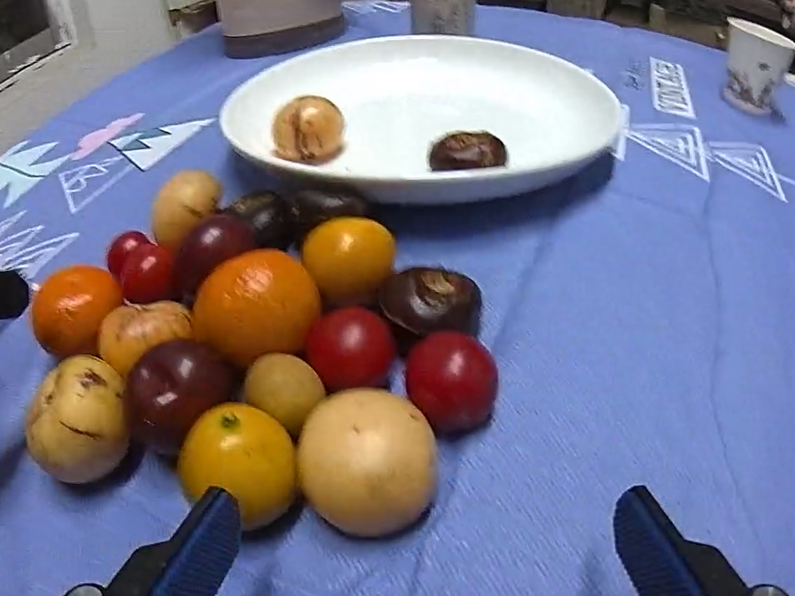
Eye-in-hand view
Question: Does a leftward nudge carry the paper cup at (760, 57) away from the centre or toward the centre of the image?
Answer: toward the centre

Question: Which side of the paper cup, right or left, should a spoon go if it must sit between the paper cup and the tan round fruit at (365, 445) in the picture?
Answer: left

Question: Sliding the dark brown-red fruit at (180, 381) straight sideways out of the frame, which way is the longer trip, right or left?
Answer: right

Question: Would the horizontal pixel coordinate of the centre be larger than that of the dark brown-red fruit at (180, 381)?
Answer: yes

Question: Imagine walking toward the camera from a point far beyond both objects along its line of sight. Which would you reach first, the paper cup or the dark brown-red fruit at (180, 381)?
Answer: the paper cup

